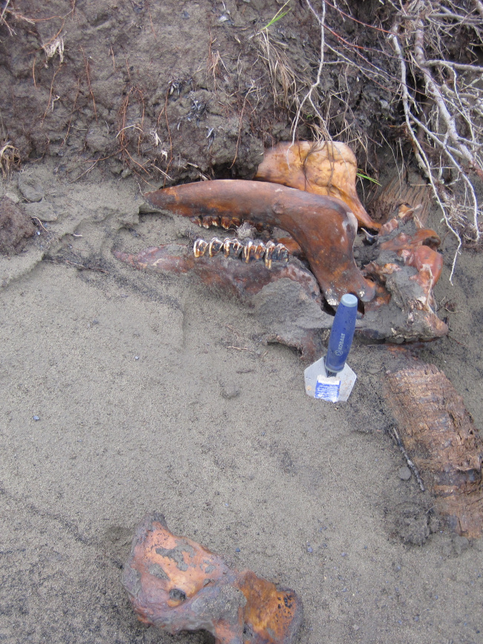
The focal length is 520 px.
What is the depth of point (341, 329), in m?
1.978
